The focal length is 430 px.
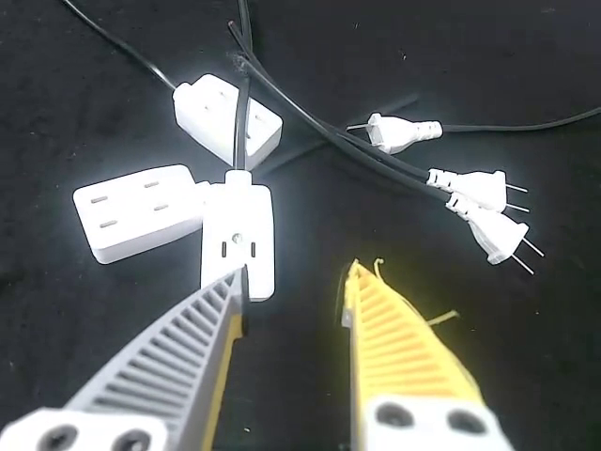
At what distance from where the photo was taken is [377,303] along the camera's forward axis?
0.116 meters

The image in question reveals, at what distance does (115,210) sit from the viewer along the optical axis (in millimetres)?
176

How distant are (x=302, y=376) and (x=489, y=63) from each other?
224 millimetres

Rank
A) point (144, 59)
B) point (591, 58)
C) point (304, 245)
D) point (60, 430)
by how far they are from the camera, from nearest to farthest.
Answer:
point (60, 430)
point (304, 245)
point (144, 59)
point (591, 58)

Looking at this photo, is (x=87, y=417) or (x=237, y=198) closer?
(x=87, y=417)

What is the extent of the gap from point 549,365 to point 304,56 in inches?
8.02

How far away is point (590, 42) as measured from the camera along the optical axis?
29.3 centimetres

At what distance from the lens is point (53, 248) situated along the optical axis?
0.186 metres

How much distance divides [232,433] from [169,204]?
0.094 meters

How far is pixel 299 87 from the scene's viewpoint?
244mm

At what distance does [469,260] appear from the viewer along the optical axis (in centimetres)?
20.8

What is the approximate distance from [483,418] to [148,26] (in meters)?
0.257

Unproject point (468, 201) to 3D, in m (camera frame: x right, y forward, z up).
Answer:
(0.088, 0.211, 0.008)

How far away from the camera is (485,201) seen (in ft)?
0.693

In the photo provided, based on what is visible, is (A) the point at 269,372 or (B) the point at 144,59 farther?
(B) the point at 144,59

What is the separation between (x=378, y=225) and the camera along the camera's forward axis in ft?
0.691

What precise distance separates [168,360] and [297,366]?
3.72 inches

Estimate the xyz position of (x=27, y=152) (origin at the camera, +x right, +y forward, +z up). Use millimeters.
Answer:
(-125, 205, 31)

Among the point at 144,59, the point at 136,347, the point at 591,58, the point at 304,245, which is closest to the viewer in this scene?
the point at 136,347

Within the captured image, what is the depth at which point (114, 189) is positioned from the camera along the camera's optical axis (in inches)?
7.06

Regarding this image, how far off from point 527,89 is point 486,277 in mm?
134

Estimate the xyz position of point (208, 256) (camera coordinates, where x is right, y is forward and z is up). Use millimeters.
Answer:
(-32, 170, -16)

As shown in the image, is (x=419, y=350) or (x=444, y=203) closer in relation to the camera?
(x=419, y=350)
